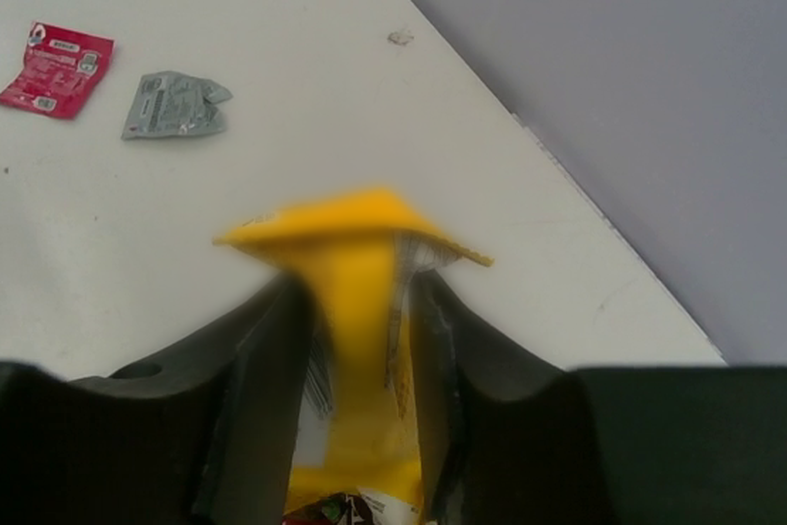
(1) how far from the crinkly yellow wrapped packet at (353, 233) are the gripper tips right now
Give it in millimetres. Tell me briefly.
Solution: My estimate: 27 millimetres.
